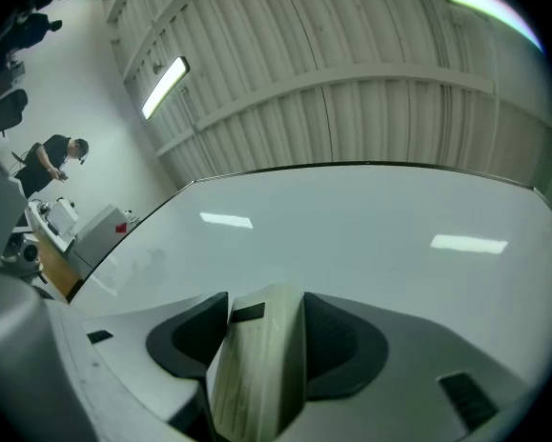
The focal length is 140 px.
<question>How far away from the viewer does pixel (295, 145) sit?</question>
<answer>56 inches.</answer>
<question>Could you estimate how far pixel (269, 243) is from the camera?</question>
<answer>6 inches.</answer>
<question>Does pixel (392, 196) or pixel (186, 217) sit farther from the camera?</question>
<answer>Pixel (186, 217).</answer>
